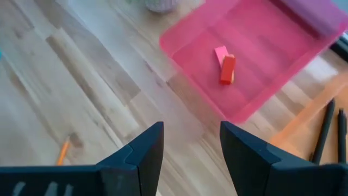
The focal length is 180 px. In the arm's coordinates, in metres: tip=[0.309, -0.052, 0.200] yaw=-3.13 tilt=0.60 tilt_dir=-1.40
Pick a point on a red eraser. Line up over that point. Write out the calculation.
Red eraser: pixel (228, 67)
Where the gripper would land: (196, 136)
Gap right in the picture ≈ 0.058 m
Gap up in the picture ≈ 0.118 m
Picture right, in the arm's axes = (cos(yaw), sin(yaw)) = (cos(-3.13), sin(-3.13)) = (-1.000, -0.012)
Picture up, in the arm's axes = (-sin(yaw), cos(yaw)) = (0.012, -1.000)
Move = gap right × picture right + gap up × picture up = 0.058 × (-1.000, -0.012) + 0.118 × (0.012, -1.000) = (-0.057, -0.119) m
Target = tip + move = (0.309, -0.052) + (-0.057, -0.119) = (0.252, -0.171) m
Distance to move = √((-0.057)² + (-0.119)²) = 0.132 m
Lined up to begin with (within 0.02 m)? 0.132 ≥ 0.02, so no
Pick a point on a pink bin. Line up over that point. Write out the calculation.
Pink bin: pixel (282, 60)
Where the gripper would land: (196, 136)
Gap right in the picture ≈ 0.167 m
Gap up in the picture ≈ 0.141 m
Picture right, in the arm's axes = (cos(yaw), sin(yaw)) = (cos(-3.13), sin(-3.13)) = (-1.000, -0.012)
Picture up, in the arm's axes = (-sin(yaw), cos(yaw)) = (0.012, -1.000)
Move = gap right × picture right + gap up × picture up = 0.167 × (-1.000, -0.012) + 0.141 × (0.012, -1.000) = (-0.165, -0.143) m
Target = tip + move = (0.309, -0.052) + (-0.165, -0.143) = (0.144, -0.195) m
Distance to move = √((-0.165)² + (-0.143)²) = 0.218 m
Lined up to begin with (within 0.02 m)? 0.218 ≥ 0.02, so no
